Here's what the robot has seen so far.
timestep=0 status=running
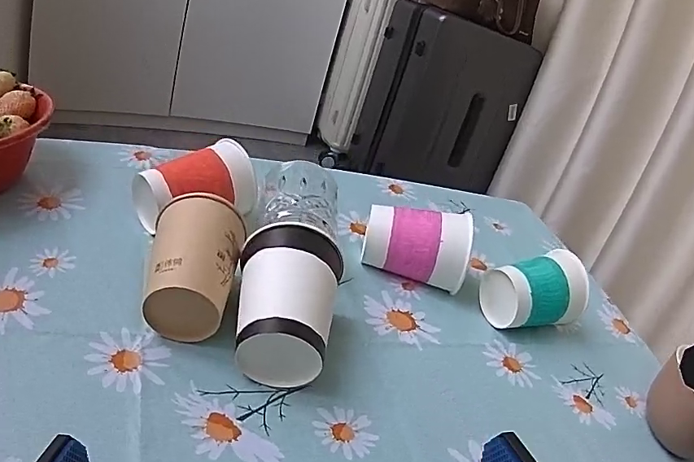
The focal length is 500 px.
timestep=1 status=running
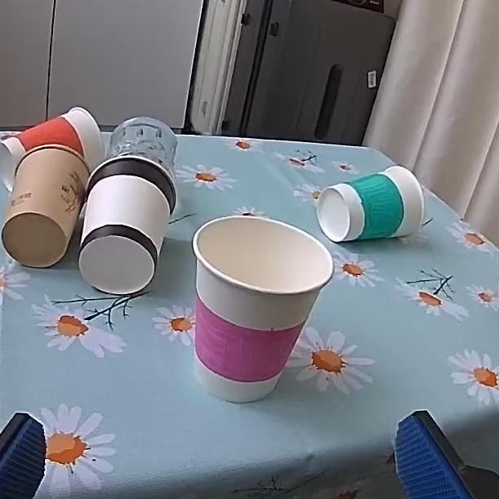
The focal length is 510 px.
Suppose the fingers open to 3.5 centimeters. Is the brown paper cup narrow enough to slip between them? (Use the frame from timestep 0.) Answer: Nope
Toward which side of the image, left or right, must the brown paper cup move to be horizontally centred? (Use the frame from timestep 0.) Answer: right
